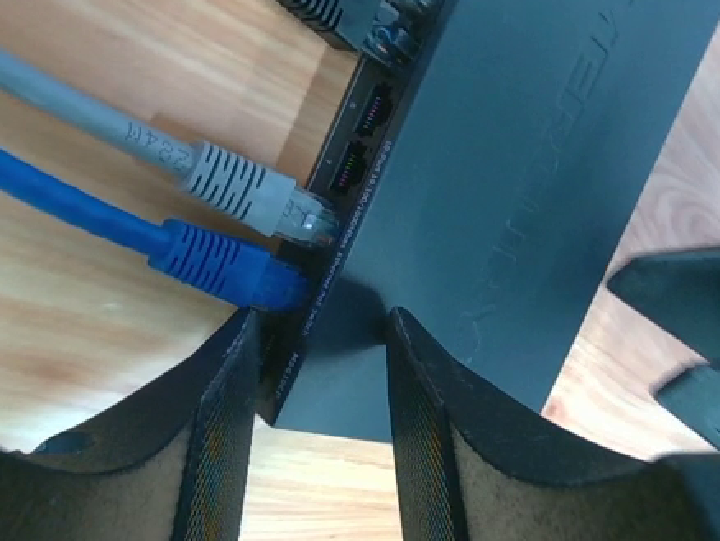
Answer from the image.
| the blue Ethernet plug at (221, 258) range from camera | 13 cm |
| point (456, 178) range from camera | 15 cm |
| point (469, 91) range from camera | 14 cm |
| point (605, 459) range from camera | 7 cm |
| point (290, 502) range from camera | 19 cm |
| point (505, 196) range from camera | 16 cm |
